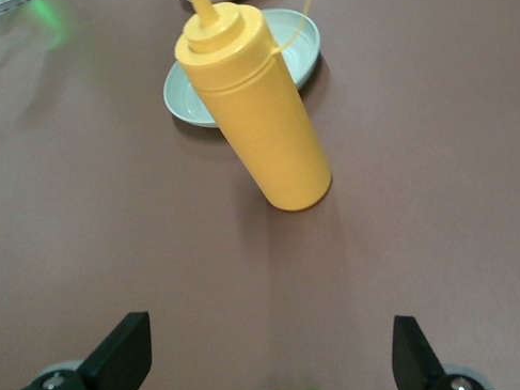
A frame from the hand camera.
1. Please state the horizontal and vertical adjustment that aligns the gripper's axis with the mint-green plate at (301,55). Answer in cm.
It's 1.3 centimetres to the right and 16.0 centimetres up in the gripper's frame.
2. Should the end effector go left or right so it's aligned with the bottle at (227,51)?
Confirmed: left.
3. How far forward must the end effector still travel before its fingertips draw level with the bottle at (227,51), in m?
0.090 metres or so.
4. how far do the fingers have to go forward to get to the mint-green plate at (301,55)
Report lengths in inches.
I'd say 13.2 inches.
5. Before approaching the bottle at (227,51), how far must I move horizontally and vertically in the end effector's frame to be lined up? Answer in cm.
In the tool frame, pointing the fingers straight at the bottle at (227,51) calls for a shift of 3.2 centimetres to the left and 12.1 centimetres up.
